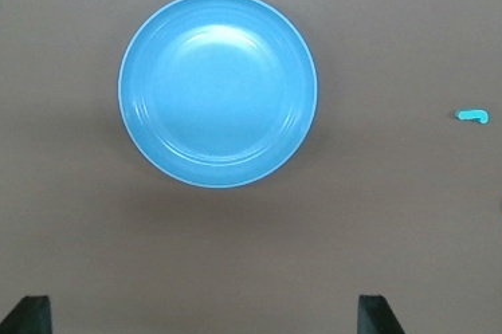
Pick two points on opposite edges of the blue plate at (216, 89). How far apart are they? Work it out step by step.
Physical size ~ 19.9 cm
Edge pixels: (117, 89), (317, 89)
Apparent size = 317 - 117 = 200 px
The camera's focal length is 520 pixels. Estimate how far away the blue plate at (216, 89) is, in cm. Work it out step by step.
Distance = focal length * physical size / apparent size = 520 * 19.9 / 200 = 51.7 cm
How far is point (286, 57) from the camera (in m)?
0.53
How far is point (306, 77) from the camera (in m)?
0.52
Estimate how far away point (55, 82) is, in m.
0.54
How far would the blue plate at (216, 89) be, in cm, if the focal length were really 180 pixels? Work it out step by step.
Distance = focal length * physical size / apparent size = 180 * 19.9 / 200 = 17.9 cm
